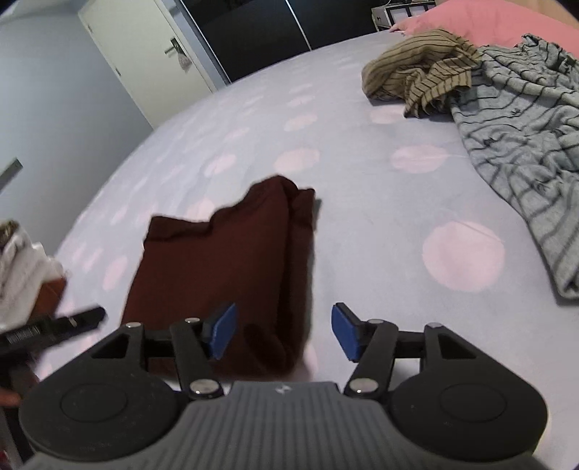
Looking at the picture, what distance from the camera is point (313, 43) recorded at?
1.812 meters

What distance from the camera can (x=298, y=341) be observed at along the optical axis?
0.646 feet

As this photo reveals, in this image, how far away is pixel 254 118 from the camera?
64.0 cm

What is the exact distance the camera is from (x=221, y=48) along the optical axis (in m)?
1.877

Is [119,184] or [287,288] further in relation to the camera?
[119,184]

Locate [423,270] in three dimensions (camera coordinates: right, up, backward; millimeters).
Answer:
(110, -21, -197)

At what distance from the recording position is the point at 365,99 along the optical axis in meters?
0.461

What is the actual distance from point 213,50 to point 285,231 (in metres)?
2.447

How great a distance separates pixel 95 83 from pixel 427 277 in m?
2.824

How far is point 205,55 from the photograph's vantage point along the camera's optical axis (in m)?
1.891

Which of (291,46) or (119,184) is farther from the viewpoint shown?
(291,46)

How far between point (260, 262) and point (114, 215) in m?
0.621

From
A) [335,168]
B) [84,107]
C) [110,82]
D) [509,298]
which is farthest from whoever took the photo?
[110,82]

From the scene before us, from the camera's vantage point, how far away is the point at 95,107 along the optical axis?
5.617 ft

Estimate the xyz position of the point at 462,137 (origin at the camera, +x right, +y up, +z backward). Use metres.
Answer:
(0.214, 0.131, -0.262)

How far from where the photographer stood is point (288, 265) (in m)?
0.246

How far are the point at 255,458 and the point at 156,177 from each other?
0.752 m

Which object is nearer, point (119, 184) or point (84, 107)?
point (119, 184)

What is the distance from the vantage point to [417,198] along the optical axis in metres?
0.247

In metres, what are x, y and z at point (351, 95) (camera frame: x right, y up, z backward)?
(0.137, 0.318, -0.504)

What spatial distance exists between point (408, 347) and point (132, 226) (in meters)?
0.568

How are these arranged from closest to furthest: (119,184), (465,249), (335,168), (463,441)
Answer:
(463,441) < (465,249) < (335,168) < (119,184)

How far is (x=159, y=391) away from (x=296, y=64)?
127.4cm
